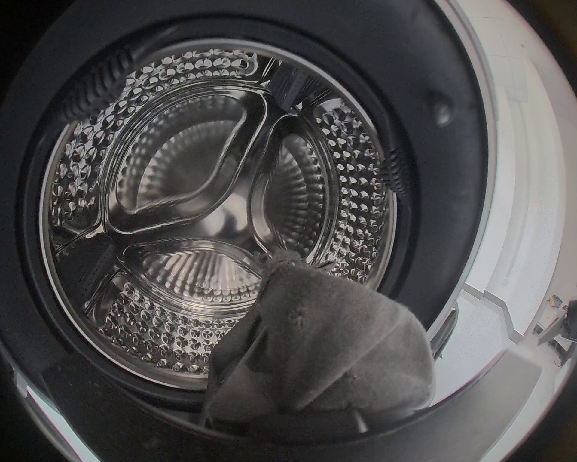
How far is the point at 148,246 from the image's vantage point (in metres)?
0.239
